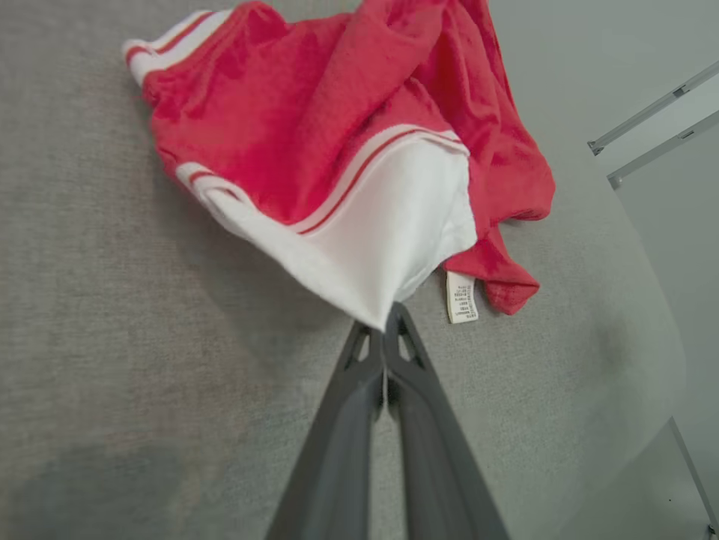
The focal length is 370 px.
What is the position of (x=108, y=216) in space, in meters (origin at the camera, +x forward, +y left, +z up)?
(0.131, 0.085, 0.018)

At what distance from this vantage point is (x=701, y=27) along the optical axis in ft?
2.627

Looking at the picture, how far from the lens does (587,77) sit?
0.908 meters

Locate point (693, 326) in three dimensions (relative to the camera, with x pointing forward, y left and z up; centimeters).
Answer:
(86.0, -87.1, -14.6)

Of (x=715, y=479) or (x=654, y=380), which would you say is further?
(x=715, y=479)

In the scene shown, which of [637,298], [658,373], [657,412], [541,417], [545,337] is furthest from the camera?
[637,298]

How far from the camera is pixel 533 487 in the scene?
20.4 centimetres

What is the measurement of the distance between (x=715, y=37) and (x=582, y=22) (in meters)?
0.413

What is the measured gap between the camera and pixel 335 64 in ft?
0.555

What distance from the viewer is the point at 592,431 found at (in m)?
0.266

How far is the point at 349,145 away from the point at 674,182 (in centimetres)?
110.7

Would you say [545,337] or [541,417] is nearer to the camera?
[541,417]

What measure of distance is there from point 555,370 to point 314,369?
0.658 feet

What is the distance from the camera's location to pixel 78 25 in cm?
15.5

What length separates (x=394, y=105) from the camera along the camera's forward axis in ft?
0.583

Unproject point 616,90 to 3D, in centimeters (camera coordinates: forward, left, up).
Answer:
(97.1, -71.7, 50.6)

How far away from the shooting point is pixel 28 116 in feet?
0.426

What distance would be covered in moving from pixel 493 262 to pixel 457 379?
0.077m

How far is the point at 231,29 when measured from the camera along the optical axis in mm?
169

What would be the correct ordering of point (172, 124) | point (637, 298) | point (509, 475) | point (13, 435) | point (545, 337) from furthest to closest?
point (637, 298), point (545, 337), point (509, 475), point (172, 124), point (13, 435)

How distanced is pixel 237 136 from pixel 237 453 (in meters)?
0.123

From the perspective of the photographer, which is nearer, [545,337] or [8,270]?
[8,270]

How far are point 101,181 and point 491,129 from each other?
0.715 feet
